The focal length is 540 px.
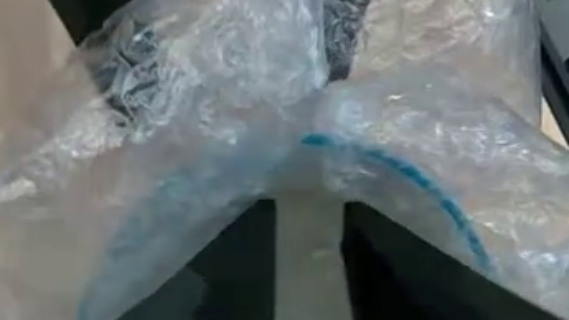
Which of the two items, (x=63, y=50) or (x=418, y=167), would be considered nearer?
(x=418, y=167)

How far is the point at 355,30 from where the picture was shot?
11.3cm

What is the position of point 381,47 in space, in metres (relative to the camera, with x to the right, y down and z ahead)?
(0.020, -0.024, 0.111)

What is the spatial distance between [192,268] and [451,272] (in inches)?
1.40

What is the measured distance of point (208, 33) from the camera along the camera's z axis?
4.33 inches

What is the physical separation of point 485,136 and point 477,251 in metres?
0.022

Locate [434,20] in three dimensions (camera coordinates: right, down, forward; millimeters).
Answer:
(32, -29, 112)

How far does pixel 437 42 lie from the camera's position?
0.365ft

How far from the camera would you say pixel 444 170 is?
0.328 feet

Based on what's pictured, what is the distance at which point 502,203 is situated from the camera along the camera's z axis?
102 millimetres

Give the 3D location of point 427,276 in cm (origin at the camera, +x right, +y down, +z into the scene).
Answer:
(1.9, 1.6, 7.4)

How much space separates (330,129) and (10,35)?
8.01 inches

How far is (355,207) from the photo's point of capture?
103 millimetres

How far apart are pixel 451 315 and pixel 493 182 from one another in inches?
1.79

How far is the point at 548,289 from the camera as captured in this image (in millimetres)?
99

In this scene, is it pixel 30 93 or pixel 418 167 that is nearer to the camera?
pixel 418 167

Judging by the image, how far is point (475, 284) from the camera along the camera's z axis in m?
0.071

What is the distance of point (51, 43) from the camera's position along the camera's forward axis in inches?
9.50

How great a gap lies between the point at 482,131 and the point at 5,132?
195 millimetres

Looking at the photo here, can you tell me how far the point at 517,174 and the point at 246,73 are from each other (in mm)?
56
